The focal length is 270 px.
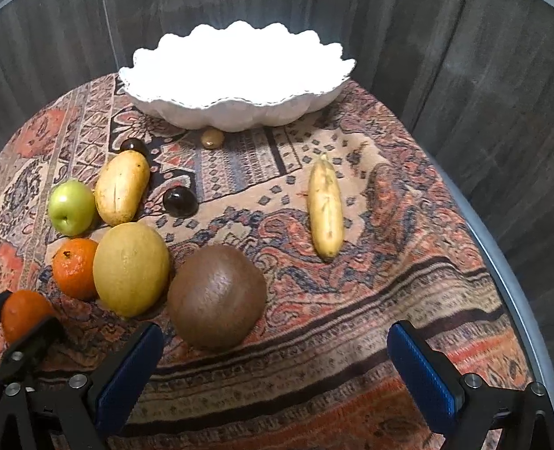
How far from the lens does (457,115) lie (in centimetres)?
28.8

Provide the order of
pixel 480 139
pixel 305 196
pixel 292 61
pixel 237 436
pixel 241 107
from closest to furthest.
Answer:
pixel 237 436 → pixel 241 107 → pixel 305 196 → pixel 480 139 → pixel 292 61

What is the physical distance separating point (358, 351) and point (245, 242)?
115 millimetres

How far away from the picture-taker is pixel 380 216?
0.208 metres

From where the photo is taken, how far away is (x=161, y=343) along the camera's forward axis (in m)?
0.103

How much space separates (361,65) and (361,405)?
20.03 inches

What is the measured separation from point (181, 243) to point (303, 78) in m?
0.279

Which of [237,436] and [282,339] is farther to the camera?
[282,339]

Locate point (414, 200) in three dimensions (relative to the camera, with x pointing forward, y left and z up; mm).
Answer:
(200, -111, 21)

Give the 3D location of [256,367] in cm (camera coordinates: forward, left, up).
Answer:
(15.7, 1.3, -9.0)

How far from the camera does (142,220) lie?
0.215 metres

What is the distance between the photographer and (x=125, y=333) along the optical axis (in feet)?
0.520

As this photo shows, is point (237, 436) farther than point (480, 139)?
No

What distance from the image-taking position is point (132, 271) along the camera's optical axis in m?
0.145

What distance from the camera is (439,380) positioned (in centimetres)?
6.3

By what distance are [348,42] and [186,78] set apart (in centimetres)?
31.2

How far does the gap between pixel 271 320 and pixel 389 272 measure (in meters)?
0.091

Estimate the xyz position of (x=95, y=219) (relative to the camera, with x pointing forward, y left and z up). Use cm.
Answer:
(21.3, 16.8, 0.8)

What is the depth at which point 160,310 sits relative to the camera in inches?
6.78

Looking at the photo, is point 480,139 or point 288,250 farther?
point 480,139

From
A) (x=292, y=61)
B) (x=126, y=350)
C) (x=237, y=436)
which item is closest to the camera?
(x=126, y=350)

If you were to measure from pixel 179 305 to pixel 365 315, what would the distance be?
0.411ft

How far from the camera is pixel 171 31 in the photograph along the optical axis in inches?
16.99
